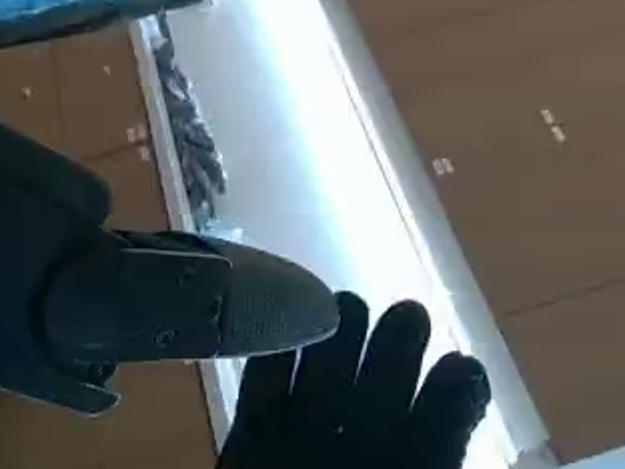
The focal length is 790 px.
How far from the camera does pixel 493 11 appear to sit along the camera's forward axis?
2242mm

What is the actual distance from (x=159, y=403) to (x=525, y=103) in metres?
1.192

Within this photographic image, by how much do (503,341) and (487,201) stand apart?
1.174 feet

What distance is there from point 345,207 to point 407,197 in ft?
1.037

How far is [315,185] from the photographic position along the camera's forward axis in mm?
2463

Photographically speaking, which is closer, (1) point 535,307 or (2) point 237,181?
(1) point 535,307

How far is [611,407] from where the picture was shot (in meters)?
1.678

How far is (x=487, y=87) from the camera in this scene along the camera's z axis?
6.932 ft

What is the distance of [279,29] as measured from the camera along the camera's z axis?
2.815 metres

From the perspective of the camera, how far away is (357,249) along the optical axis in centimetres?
233.5

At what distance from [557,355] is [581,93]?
2.385 ft

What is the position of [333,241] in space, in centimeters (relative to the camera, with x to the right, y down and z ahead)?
(6.0, 1.7, 235.4)

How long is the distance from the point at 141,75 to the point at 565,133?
4.005ft

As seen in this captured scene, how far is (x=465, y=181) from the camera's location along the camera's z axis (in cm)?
198.0

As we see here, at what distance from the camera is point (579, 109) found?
6.708 feet

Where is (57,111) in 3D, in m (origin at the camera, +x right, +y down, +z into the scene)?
(-0.759, -0.366, 2.271)

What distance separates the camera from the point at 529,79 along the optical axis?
6.918ft

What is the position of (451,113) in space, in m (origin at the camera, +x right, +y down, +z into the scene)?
(0.367, -0.323, 2.087)

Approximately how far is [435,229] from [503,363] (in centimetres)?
38.1
